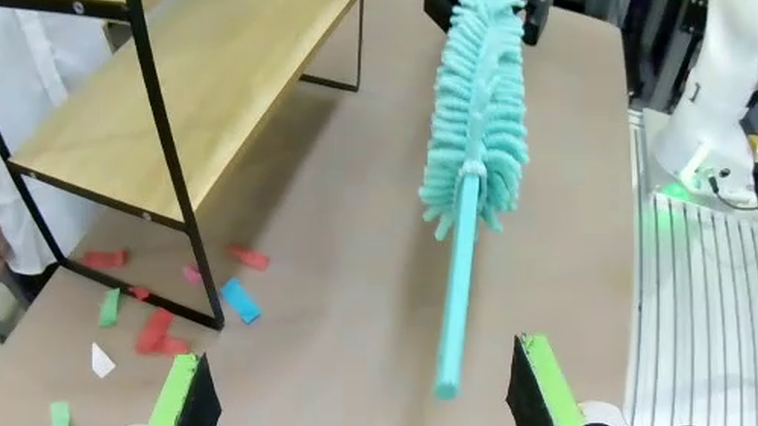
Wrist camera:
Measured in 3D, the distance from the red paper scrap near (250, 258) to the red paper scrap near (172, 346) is 0.125 m.
